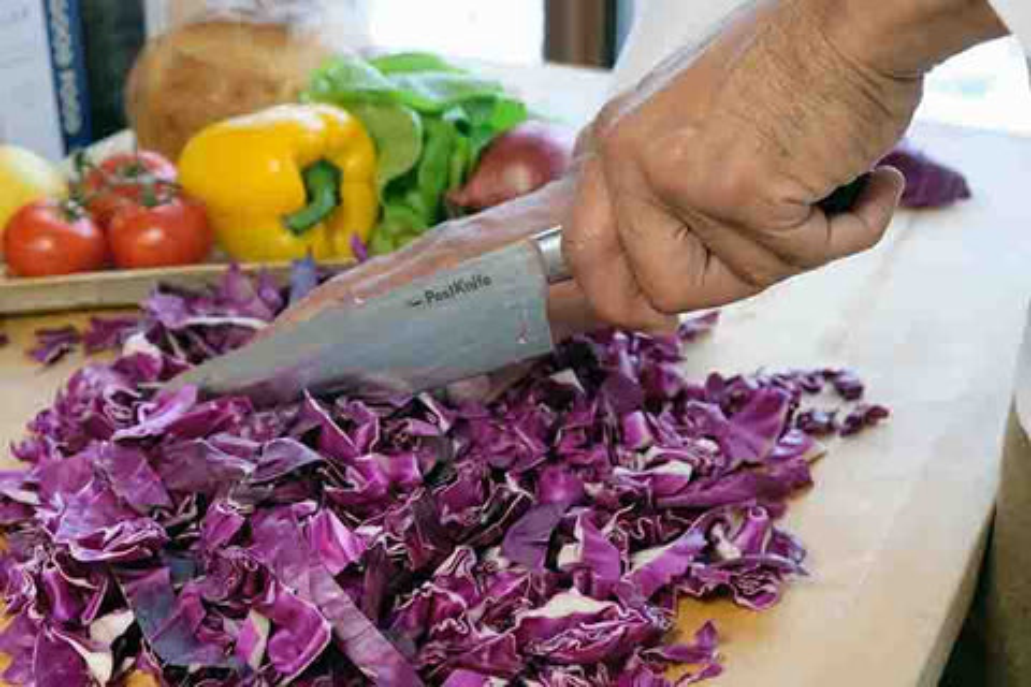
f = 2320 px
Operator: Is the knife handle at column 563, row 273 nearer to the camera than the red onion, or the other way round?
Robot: knife handle
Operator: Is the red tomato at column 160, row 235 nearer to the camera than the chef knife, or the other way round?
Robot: chef knife
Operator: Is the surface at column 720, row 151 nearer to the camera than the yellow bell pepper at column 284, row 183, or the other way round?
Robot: surface at column 720, row 151
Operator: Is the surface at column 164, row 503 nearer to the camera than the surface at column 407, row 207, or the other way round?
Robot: surface at column 164, row 503
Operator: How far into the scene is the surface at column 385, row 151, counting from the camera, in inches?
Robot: 47.8
